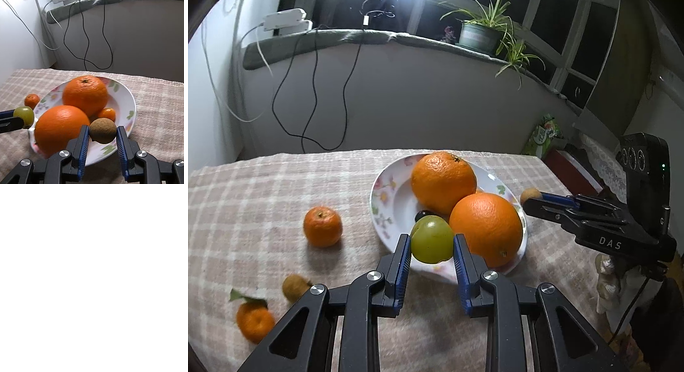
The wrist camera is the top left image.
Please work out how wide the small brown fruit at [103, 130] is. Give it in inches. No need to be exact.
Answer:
1 inch
